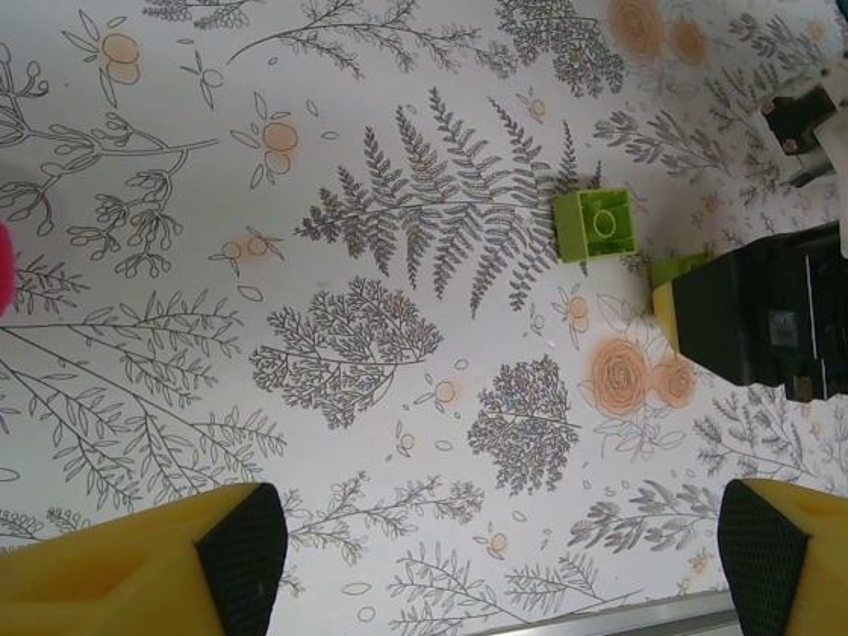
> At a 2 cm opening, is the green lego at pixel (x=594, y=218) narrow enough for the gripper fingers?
no
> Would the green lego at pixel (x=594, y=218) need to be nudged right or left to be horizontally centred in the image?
left
